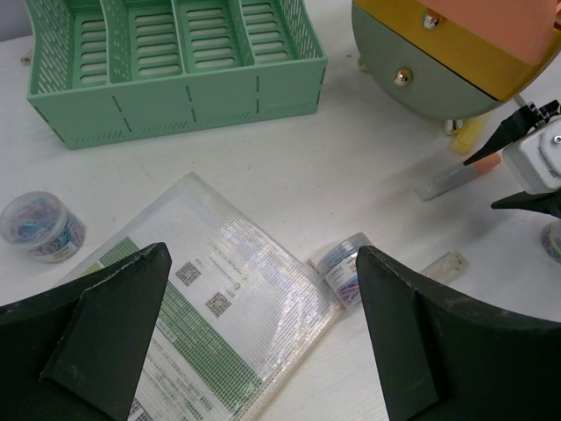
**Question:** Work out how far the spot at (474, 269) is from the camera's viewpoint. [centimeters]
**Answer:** Its depth is about 37.9 cm.

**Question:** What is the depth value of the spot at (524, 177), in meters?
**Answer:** I'd estimate 0.250 m.

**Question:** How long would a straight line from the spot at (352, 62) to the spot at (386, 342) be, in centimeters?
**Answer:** Approximately 49.3 cm.

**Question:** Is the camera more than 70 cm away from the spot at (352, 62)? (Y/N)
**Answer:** N

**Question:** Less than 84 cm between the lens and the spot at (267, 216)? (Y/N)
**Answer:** Y

